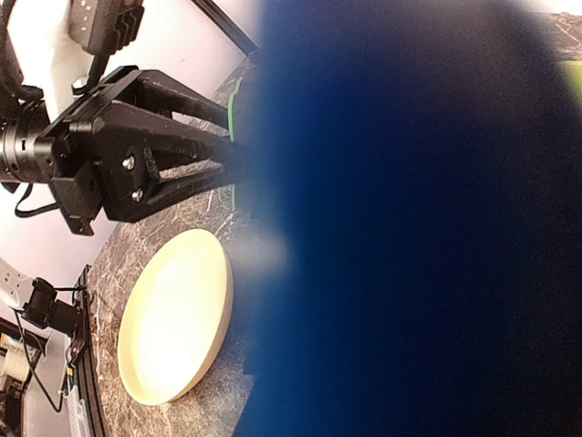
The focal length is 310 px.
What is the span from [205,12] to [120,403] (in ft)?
2.82

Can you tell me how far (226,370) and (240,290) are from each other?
7.7 cm

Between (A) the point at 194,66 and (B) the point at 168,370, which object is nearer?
(B) the point at 168,370

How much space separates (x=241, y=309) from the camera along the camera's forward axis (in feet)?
0.90

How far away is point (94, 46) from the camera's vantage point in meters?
0.11

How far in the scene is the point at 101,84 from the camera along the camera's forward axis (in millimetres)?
148

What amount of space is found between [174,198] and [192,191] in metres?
0.01

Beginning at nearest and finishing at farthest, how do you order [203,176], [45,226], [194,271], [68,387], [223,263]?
1. [203,176]
2. [223,263]
3. [194,271]
4. [68,387]
5. [45,226]

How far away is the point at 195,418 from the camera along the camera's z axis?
9.27 inches

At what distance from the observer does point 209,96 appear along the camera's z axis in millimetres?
765

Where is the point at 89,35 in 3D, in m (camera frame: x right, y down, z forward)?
(-0.089, -0.082, 0.102)

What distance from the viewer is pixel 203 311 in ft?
0.97

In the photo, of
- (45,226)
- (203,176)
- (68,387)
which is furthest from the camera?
(45,226)

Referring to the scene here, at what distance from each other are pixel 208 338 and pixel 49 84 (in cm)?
24.3

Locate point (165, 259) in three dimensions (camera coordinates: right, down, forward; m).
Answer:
(-0.157, 0.051, 0.368)

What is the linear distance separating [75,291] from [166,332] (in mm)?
480

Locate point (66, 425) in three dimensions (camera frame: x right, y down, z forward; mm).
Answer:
(-395, 367, 366)

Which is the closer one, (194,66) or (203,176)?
(203,176)

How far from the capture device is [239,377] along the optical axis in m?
0.23

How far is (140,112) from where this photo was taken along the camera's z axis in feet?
0.44

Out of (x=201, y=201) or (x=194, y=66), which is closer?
(x=201, y=201)

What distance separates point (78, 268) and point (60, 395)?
1.192 ft

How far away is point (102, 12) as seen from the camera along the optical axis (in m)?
0.10
